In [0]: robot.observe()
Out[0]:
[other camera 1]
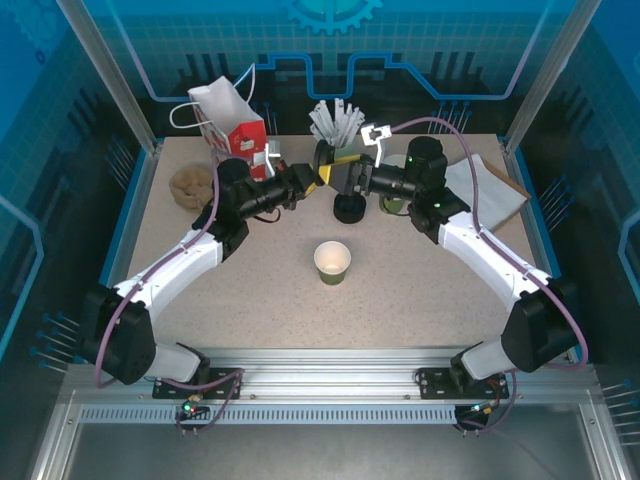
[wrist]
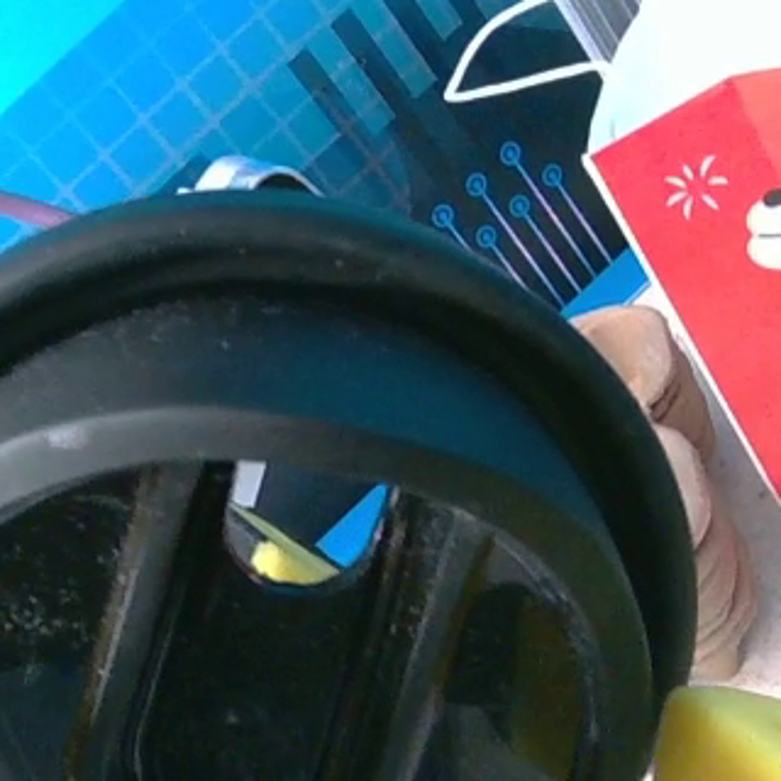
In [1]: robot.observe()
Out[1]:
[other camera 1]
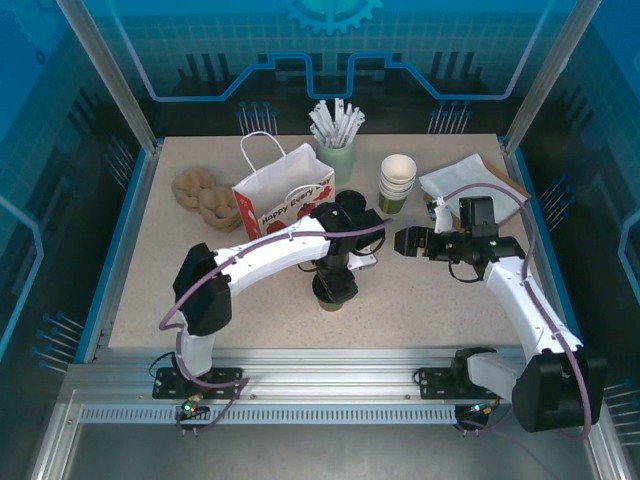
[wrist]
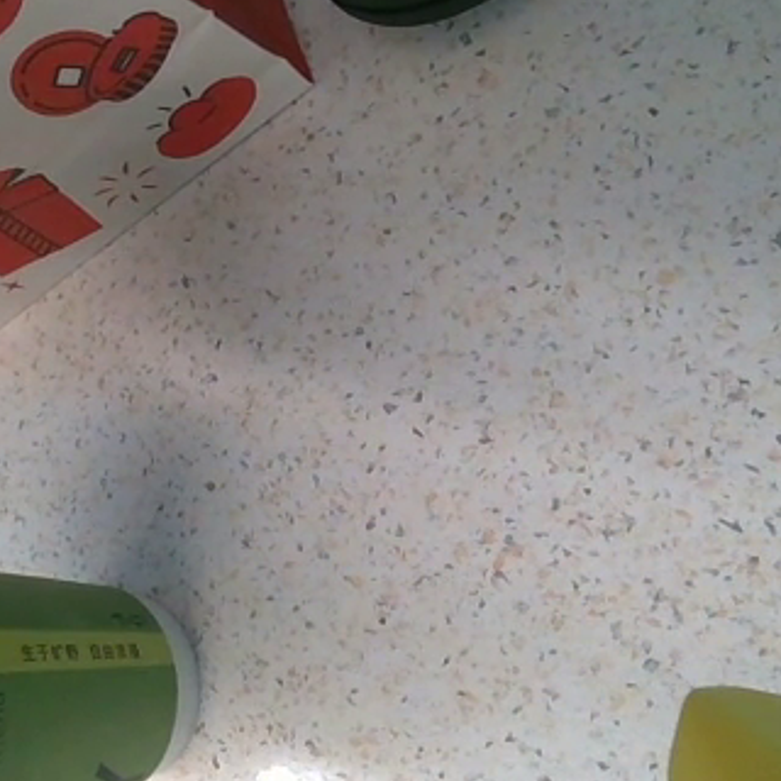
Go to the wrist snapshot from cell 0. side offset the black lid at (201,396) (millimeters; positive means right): -5
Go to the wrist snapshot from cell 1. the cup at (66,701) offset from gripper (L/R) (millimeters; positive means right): -51
